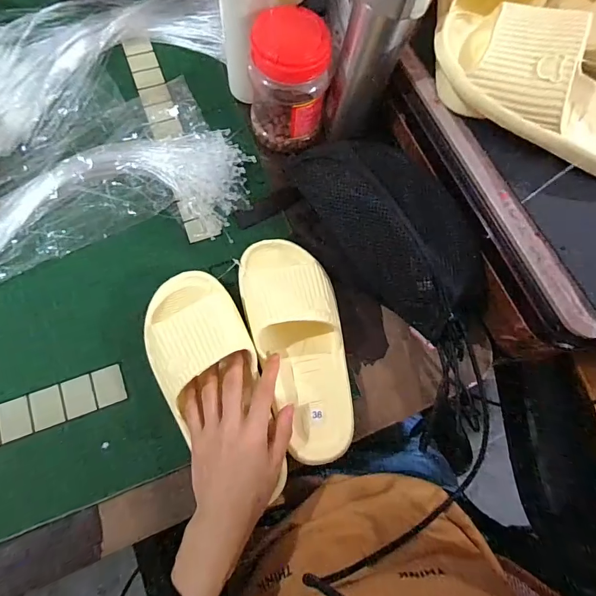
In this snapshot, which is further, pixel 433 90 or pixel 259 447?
pixel 433 90

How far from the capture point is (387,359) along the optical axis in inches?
17.85

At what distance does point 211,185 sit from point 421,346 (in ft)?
1.03

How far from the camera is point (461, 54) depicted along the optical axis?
0.40 metres

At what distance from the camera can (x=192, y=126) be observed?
0.49 meters

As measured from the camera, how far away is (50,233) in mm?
457

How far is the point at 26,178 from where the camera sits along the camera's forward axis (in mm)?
470

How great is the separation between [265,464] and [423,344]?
223mm

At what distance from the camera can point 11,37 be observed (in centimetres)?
51.4

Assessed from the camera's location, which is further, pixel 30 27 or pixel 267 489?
pixel 30 27

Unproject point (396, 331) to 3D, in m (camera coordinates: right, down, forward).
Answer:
(0.115, 0.039, 0.461)

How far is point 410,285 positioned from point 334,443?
19.8 centimetres

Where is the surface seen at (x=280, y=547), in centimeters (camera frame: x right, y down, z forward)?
(-1.8, 25.5, 40.2)

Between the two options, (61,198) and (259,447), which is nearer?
(259,447)

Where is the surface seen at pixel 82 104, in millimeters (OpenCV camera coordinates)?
(-278, -249, 508)

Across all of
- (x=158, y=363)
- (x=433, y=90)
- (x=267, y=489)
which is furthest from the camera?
(x=433, y=90)

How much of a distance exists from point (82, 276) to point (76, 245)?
0.04 meters

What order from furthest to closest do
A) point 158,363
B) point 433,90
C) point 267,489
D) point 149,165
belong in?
point 149,165, point 433,90, point 158,363, point 267,489

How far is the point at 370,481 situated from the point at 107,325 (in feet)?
1.13

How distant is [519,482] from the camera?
723mm

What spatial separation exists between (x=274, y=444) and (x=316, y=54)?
15.69 inches

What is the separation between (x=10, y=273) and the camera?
0.44m

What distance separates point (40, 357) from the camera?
18.16 inches
